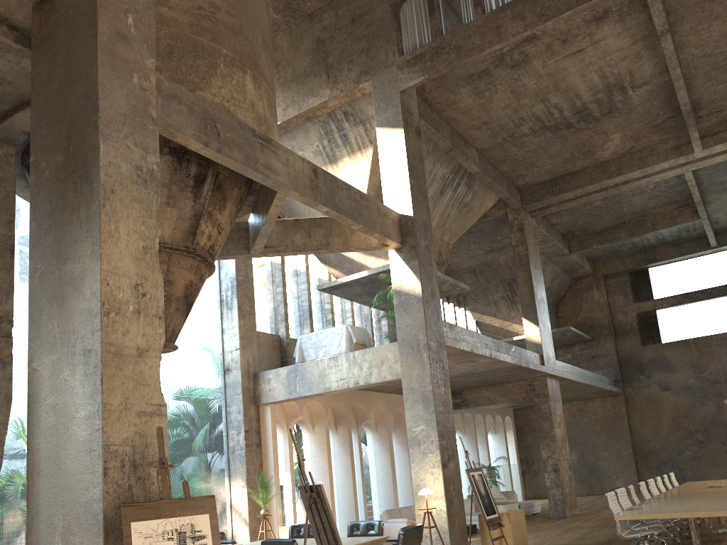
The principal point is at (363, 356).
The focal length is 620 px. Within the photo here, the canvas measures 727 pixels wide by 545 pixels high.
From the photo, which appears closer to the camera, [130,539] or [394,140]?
[130,539]

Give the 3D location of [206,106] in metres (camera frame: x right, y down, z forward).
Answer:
(-1.95, -3.13, 7.79)

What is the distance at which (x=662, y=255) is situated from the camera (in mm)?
24445

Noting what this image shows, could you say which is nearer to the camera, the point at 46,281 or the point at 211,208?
the point at 46,281

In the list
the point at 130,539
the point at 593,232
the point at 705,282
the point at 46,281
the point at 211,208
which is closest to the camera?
the point at 130,539

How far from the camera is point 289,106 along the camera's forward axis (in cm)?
1365

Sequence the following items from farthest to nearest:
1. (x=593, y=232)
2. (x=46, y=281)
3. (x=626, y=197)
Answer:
(x=593, y=232) > (x=626, y=197) > (x=46, y=281)

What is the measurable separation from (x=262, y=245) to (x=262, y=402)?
4.04 metres

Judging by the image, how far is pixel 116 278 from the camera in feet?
17.0

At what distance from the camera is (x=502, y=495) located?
43222 mm

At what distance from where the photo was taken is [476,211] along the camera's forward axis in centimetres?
1778

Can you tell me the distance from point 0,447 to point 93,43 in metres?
4.95

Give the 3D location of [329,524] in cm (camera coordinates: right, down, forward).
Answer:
(-33, 162, 604)

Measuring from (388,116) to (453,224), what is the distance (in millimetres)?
5632

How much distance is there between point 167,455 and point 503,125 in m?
12.4

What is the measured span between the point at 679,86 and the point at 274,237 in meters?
8.86

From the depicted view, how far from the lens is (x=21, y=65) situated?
23.0 feet

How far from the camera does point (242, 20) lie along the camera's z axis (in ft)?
29.1

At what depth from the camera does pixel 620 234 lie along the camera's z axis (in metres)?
21.8

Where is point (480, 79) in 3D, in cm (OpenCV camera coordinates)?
(242, -572, 1287)

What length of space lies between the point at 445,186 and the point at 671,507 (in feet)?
33.1

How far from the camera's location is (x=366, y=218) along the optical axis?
1064 centimetres

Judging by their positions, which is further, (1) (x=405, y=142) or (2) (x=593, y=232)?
(2) (x=593, y=232)
